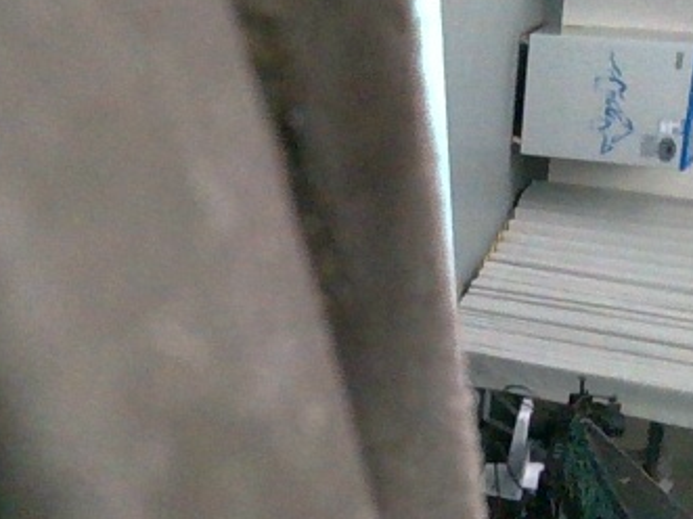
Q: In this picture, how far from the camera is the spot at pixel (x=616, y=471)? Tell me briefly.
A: Depth: 8.5 centimetres.
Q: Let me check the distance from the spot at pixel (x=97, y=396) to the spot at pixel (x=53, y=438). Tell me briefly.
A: Close to 0.5 centimetres.
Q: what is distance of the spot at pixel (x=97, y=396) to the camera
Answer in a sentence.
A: The depth is 7.6 centimetres.
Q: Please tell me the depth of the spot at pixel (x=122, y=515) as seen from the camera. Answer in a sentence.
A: It's roughly 7.5 centimetres from the lens.
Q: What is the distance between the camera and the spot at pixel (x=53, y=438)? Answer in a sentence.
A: That's 7.3 centimetres.
